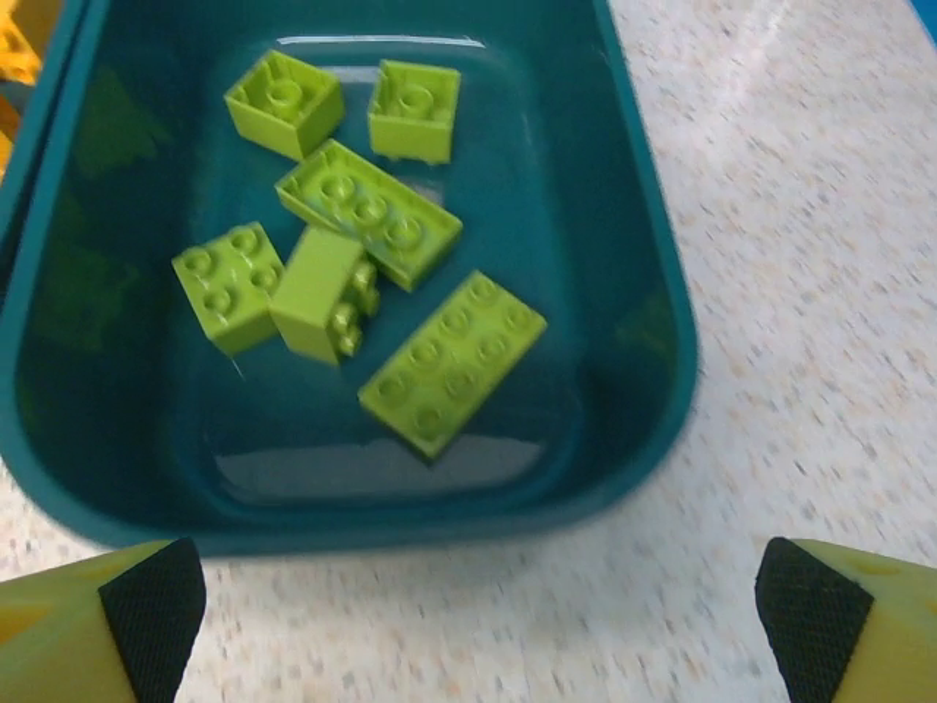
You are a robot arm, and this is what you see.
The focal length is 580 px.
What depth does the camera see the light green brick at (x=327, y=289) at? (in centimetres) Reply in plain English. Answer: The camera is 18.5 cm from the light green brick at (x=327, y=289).
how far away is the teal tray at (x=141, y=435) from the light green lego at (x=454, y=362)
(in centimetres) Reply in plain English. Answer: Just about 9.7 cm.
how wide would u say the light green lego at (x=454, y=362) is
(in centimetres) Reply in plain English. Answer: Around 3.2 cm across.
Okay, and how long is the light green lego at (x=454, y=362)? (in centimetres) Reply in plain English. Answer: Maybe 6.2 cm.
